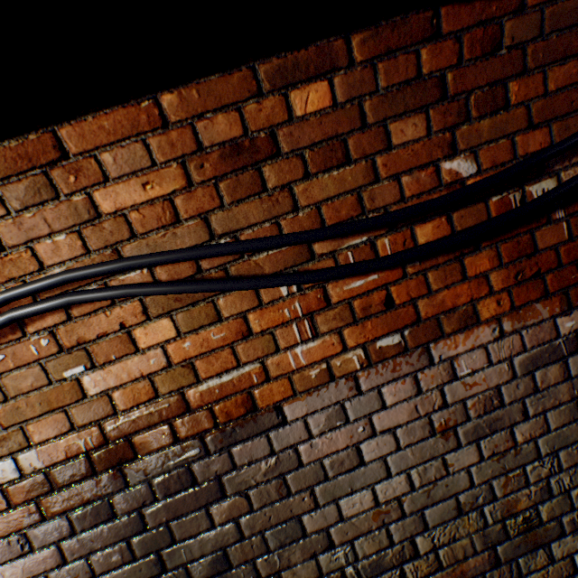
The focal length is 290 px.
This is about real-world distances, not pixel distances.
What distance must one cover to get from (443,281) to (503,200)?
39cm

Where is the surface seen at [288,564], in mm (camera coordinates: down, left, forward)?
(1097, 2, 1149)

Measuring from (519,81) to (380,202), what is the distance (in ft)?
2.16

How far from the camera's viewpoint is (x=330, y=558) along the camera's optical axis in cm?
116

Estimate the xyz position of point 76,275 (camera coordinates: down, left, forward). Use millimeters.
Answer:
(-45, 680, 924)

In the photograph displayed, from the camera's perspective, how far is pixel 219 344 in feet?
3.49

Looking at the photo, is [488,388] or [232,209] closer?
[232,209]

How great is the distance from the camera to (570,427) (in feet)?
4.01

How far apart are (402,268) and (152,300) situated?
0.93m

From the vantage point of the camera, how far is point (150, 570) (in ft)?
3.62

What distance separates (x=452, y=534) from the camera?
1200 mm

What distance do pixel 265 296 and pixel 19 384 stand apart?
2.97ft

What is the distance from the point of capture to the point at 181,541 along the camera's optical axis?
43.6 inches

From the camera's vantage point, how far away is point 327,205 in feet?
3.41

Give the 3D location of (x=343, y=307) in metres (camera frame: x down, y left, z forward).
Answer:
(0.07, -0.21, 1.10)

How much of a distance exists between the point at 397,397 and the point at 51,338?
129cm

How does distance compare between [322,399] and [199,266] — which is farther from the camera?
[322,399]

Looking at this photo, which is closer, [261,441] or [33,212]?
[33,212]

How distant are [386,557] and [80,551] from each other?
1183mm

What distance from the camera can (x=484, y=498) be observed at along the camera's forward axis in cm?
121

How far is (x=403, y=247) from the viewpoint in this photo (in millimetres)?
1097
